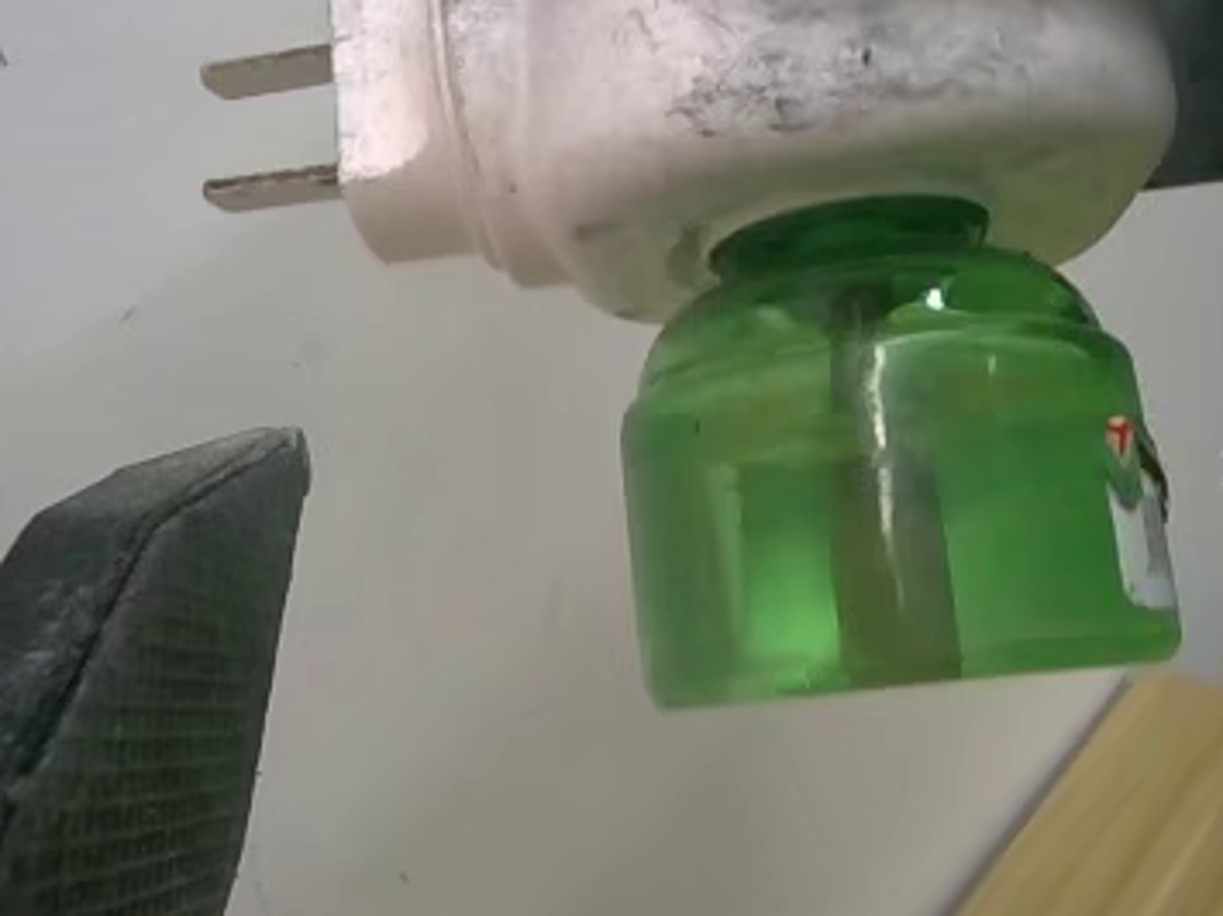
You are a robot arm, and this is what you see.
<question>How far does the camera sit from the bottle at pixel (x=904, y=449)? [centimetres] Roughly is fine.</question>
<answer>approximately 10cm</answer>
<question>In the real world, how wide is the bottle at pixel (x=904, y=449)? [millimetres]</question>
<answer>approximately 40mm</answer>
